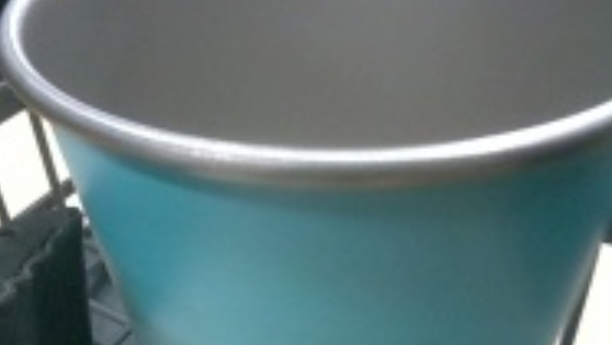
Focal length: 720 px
Q1. depth of pixel 116,146
A1. 7.2 cm

Q2. From the camera, how far is pixel 14,313?
A2. 7.6 cm

Q3. How far away does pixel 531,202 sit from the point where this was shot?
A3. 7.5 cm

Q4. Pixel 442,80 from pixel 208,208, distance?
A4. 8.4 cm

Q5. From pixel 116,146, how far is pixel 521,228?
A5. 4.4 cm

